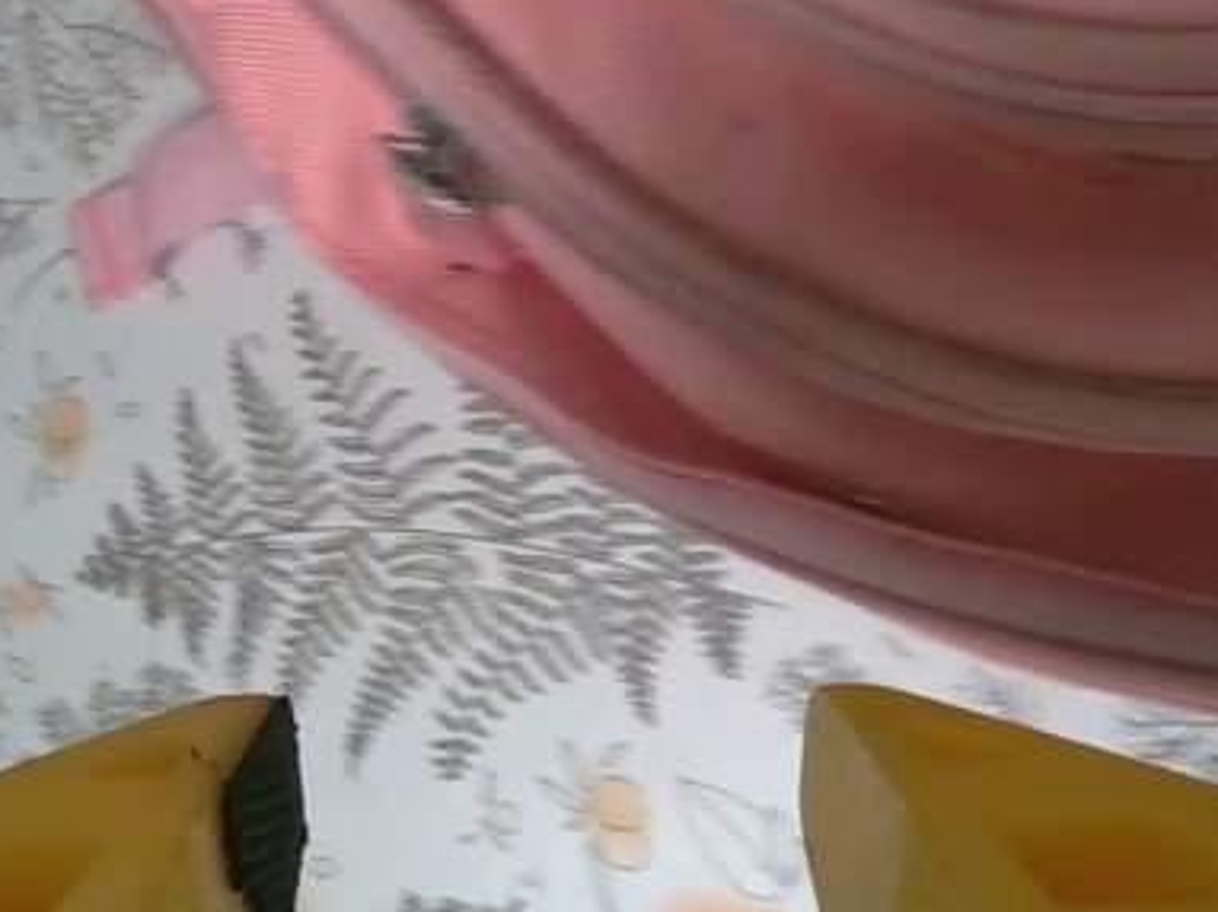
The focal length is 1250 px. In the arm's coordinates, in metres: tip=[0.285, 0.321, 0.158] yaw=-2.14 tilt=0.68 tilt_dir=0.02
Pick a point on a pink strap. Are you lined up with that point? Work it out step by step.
Pink strap: pixel (192, 180)
Spot straight below the gripper: (867, 550)
Error right in the image ≈ -0.146 m
Error up in the image ≈ 0.080 m
Image right, in the arm's axes = (cos(yaw), sin(yaw)) = (cos(-2.14), sin(-2.14)) = (-0.539, -0.842)
Image up, in the arm's axes = (-sin(yaw), cos(yaw)) = (0.842, -0.539)
Move = error right × image right + error up × image up = -0.146 × (-0.539, -0.842) + 0.080 × (0.842, -0.539) = (0.146, 0.080) m
Goal = tip + move = (0.285, 0.321) + (0.146, 0.080) = (0.431, 0.401) m
Distance to move = √(0.146² + 0.080²) = 0.166 m
Lined up (within 0.02 m)? 0.166 ≥ 0.02, so no
